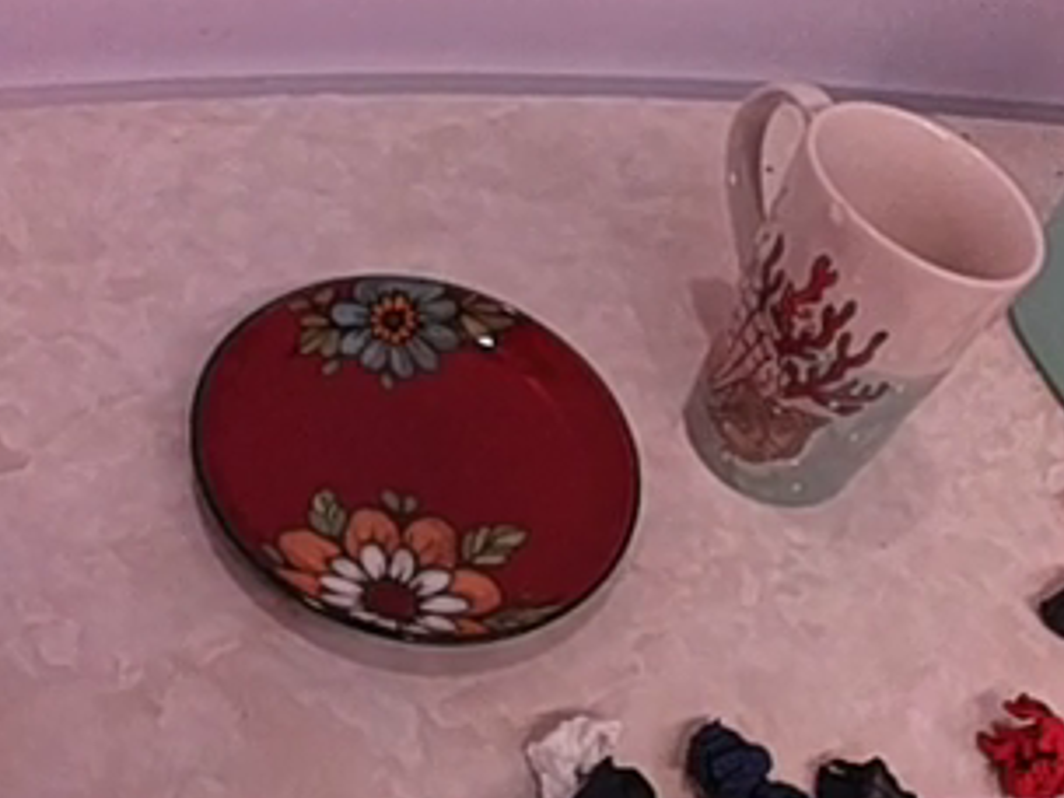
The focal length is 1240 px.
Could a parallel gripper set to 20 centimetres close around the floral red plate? Yes.
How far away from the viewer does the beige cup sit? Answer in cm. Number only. 38.1
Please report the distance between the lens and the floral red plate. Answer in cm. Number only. 43.6
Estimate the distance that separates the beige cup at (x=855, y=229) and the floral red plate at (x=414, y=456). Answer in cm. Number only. 17.2
